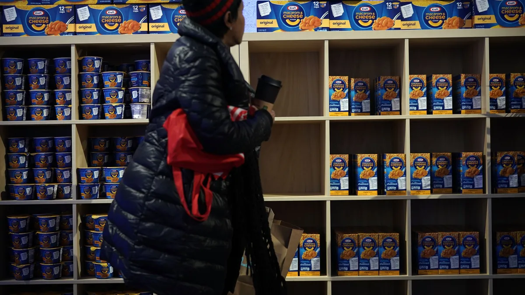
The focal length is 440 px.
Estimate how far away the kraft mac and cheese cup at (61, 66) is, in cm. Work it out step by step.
Endpoints: (53, 65), (71, 65)
Physical size: about 10.5 cm
Apparent size = 71 - 53 = 18 px
Depth = focal length * physical size / apparent size = 440 * 10.5 / 18 = 256.7 cm
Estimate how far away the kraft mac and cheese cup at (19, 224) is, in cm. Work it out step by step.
Endpoints: (7, 224), (29, 224)
Physical size: about 12.9 cm
Apparent size = 29 - 7 = 22 px
Depth = focal length * physical size / apparent size = 440 * 12.9 / 22 = 258.0 cm
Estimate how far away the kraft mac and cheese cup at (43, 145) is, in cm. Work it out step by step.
Endpoints: (32, 144), (53, 144)
Physical size: about 12.8 cm
Apparent size = 53 - 32 = 21 px
Depth = focal length * physical size / apparent size = 440 * 12.8 / 21 = 268.2 cm
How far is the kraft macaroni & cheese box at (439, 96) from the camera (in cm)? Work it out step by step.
Endpoints: (439, 74), (440, 114)
Physical size: about 24.3 cm
Apparent size = sqrt((440 - 439)^2 + (114 - 74)^2) = 40 px
Depth = focal length * physical size / apparent size = 440 * 24.3 / 40 = 267.3 cm
